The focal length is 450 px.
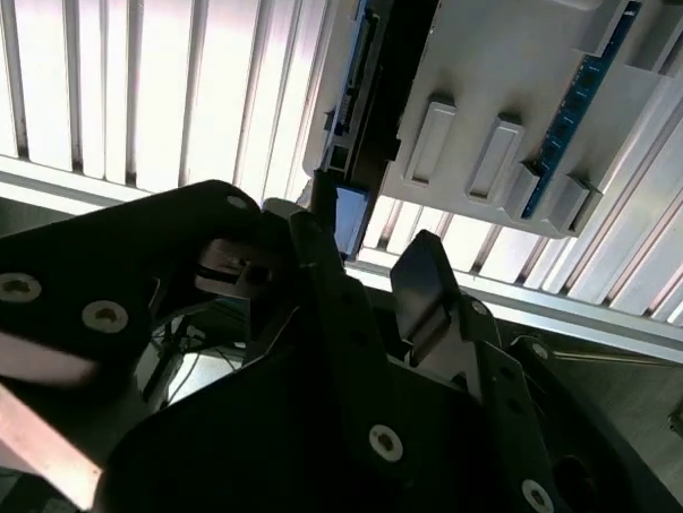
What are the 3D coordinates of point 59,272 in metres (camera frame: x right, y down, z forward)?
(-0.045, 0.003, 0.070)

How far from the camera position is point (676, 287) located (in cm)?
36.5

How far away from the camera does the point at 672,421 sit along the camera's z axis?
4.601 feet

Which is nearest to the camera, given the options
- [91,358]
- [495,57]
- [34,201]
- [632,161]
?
[91,358]

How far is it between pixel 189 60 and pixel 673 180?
347 mm

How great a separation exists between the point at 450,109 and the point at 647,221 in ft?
0.598

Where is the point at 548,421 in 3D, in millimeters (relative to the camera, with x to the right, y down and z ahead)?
(45, 36, 97)

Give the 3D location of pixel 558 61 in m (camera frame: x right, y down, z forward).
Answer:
(0.136, -0.122, 0.278)

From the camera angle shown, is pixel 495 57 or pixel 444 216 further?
pixel 444 216

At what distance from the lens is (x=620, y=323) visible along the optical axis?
1.269ft

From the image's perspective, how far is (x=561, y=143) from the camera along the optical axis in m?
0.283

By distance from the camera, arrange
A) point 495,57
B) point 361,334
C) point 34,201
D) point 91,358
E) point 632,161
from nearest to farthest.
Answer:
point 91,358 → point 361,334 → point 495,57 → point 632,161 → point 34,201

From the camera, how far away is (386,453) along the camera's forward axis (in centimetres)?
6.3

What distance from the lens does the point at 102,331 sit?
0.065m

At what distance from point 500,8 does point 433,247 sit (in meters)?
0.202

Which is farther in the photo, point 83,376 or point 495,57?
point 495,57

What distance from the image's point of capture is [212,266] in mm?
101

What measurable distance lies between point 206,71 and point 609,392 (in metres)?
1.501

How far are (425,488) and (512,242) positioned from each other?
313mm

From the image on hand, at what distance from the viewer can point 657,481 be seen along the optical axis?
85 mm

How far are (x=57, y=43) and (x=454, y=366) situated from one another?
0.326 m

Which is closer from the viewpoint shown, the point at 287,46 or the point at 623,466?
the point at 623,466

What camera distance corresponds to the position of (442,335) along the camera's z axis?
0.117 metres
